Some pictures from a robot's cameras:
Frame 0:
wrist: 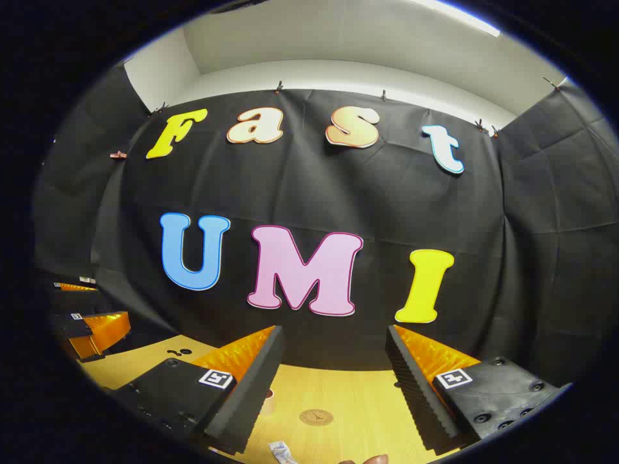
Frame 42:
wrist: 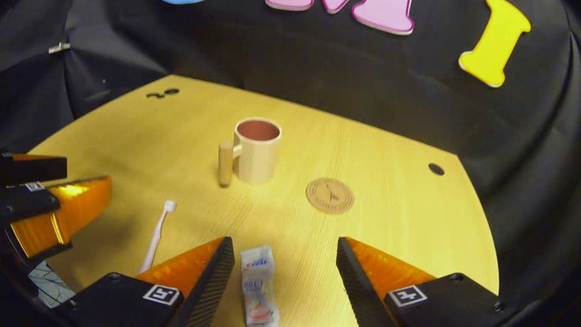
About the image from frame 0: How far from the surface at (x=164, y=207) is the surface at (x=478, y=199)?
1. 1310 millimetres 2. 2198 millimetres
1.
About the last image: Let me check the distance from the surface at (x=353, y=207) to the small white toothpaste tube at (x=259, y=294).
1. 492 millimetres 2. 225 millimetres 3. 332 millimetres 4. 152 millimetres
2.
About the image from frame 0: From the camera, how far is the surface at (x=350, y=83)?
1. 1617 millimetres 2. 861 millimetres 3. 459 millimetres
2.
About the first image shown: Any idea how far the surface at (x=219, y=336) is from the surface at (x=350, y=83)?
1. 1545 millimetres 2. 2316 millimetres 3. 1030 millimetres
1.
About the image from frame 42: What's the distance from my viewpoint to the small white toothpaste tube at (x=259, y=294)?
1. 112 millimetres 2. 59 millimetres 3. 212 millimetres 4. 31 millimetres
3.
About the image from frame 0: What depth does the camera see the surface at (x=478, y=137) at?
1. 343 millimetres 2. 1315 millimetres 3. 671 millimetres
3.
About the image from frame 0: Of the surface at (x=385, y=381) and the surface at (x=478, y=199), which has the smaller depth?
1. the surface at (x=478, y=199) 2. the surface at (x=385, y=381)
2.
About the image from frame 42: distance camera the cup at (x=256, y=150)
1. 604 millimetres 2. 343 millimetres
2.
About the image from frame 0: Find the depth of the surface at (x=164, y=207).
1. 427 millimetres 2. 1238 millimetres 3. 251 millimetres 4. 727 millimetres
4.
